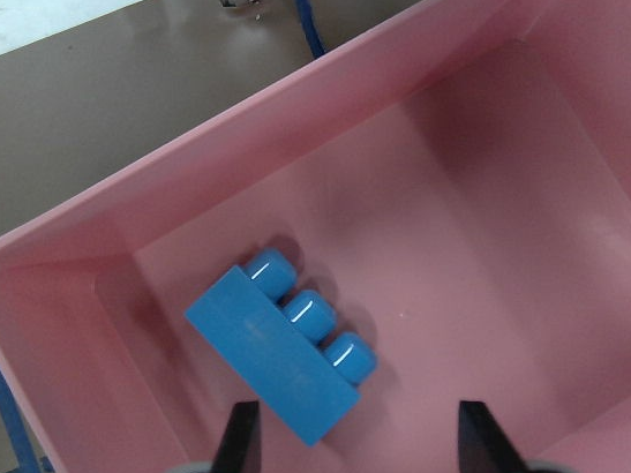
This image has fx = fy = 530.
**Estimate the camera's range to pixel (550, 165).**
0.324 metres

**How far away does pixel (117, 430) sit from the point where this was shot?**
0.255 metres

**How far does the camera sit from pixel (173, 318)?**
0.315 metres

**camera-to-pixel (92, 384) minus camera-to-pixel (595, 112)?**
-0.055 metres

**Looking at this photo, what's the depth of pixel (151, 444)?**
0.279 metres

